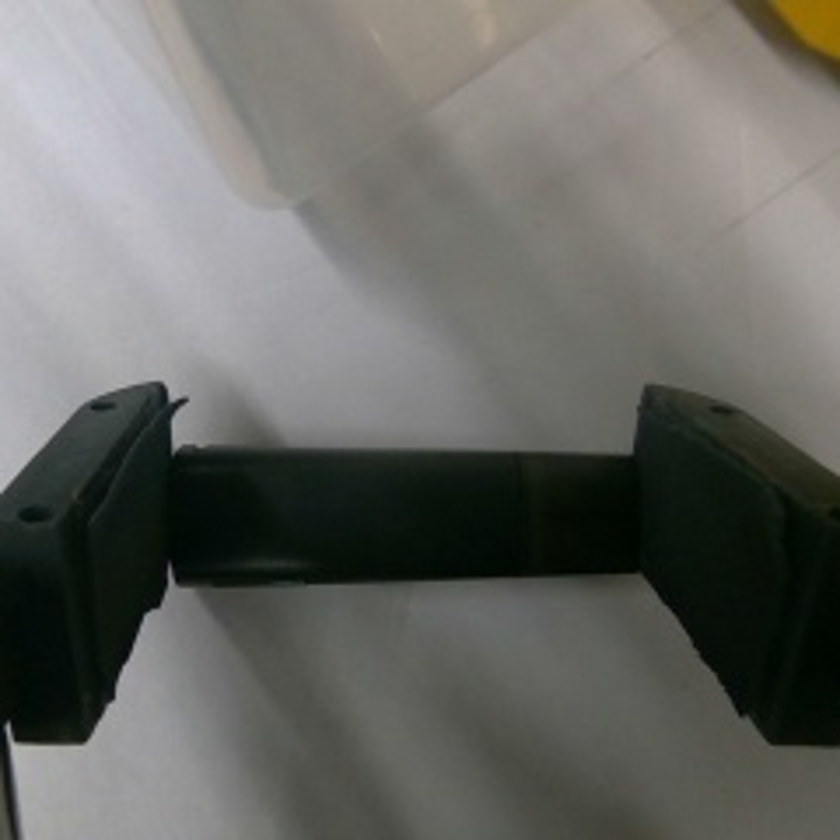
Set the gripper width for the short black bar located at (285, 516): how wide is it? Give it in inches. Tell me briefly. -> About 0.6 inches.
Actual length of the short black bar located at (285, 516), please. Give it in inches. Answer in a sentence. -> It comes to about 2.2 inches.
